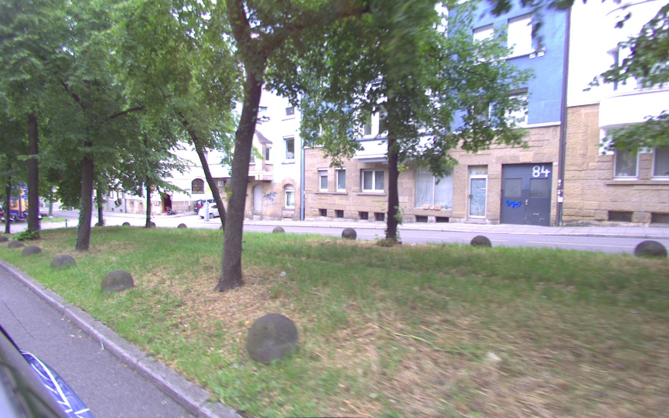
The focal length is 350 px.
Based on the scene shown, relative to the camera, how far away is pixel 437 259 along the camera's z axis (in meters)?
6.38

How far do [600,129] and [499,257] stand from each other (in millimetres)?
11856

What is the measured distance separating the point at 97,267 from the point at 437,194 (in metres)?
16.0

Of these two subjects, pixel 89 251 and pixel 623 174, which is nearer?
pixel 89 251

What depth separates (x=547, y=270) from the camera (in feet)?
16.1

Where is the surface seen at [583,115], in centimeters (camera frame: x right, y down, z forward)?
(1051, -372, 1436)

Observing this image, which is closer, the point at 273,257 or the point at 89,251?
the point at 273,257

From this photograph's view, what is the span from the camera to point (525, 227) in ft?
49.5

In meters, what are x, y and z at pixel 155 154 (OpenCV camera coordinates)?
(-8.38, -2.52, 16.81)

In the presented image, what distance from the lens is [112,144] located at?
9774 mm

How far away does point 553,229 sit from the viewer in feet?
46.1

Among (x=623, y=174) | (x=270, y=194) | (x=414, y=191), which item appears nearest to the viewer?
(x=623, y=174)

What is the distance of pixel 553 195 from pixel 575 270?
12.0 meters

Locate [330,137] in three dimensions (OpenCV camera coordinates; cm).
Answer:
(4, -200, 1020)

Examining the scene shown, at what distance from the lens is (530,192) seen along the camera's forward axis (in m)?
15.9

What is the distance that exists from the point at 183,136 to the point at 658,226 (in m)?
18.1

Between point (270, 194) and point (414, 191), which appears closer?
point (414, 191)

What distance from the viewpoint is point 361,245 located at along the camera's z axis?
8.76m

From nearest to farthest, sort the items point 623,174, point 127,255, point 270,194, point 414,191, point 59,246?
point 127,255
point 59,246
point 623,174
point 414,191
point 270,194

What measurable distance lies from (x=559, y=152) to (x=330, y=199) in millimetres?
13260

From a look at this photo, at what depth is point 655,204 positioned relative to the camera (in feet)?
42.7

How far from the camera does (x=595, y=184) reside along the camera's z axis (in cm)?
1417

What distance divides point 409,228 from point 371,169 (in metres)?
5.85
